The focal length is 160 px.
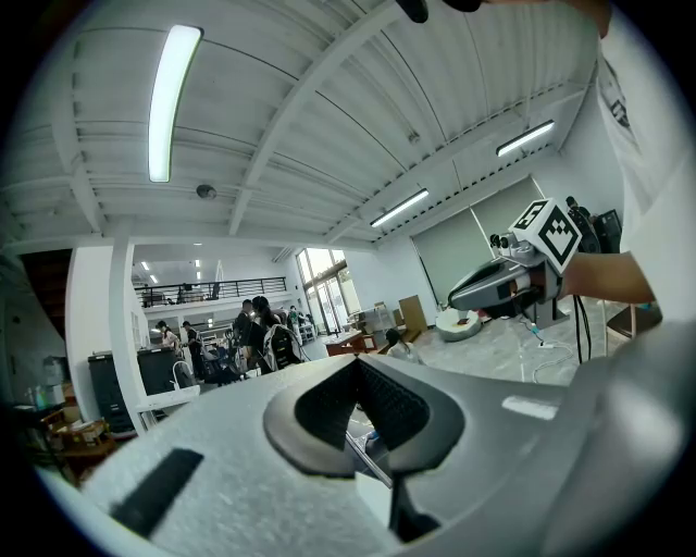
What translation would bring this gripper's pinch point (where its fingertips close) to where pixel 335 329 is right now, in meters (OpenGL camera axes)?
(-0.641, -1.897, -5.638)

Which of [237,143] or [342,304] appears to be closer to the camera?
[237,143]

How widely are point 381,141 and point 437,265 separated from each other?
3.416 m

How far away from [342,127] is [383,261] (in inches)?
151.28

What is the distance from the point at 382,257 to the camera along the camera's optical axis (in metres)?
4.873

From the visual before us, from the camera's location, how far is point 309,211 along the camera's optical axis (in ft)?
8.219

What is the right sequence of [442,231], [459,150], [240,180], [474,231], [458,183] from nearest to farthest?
[240,180] → [459,150] → [458,183] → [474,231] → [442,231]

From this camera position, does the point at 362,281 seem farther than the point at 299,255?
No

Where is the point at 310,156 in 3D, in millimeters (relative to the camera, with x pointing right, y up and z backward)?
(-471, 1319, -1560)

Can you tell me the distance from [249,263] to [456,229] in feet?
23.678

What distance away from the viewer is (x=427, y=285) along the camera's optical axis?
415.7 centimetres

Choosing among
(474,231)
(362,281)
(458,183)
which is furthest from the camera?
(362,281)

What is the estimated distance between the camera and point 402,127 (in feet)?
4.751

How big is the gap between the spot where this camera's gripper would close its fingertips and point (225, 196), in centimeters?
238.1

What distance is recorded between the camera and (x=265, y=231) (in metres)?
2.482

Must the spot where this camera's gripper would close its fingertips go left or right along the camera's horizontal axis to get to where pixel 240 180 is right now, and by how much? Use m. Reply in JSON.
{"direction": "left", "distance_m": 1.274}

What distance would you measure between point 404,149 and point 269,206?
198.4 centimetres

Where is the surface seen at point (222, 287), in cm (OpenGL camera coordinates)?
(-524.2, -50.8, -558.6)

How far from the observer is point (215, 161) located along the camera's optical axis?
1.139 meters

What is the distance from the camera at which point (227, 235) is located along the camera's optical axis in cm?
200.6

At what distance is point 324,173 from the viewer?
6.153 ft

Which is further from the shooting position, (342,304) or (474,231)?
(342,304)

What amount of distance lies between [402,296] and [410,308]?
0.401 m

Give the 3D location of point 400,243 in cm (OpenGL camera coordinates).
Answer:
(134.8, 90.7, -451.1)

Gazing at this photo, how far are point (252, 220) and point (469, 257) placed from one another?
15.296 feet

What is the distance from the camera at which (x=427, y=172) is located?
2.093 metres

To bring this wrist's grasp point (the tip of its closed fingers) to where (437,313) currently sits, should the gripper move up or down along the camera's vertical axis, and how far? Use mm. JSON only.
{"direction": "down", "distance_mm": 970}
